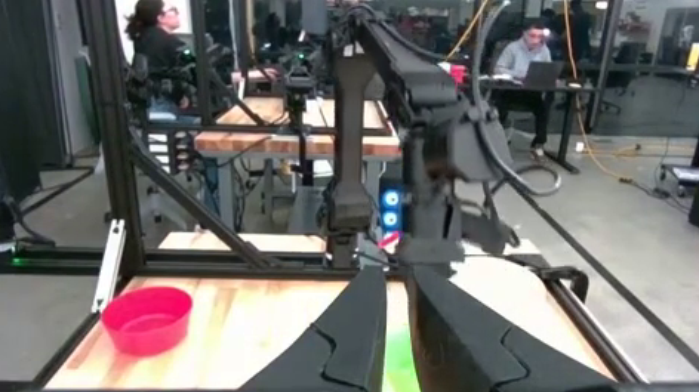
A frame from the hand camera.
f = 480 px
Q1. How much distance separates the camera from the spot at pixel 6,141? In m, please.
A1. 3.27

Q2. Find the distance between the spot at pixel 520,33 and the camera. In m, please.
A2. 4.44

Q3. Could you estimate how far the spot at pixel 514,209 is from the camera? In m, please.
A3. 3.64

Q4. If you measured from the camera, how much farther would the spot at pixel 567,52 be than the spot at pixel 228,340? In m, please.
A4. 3.69

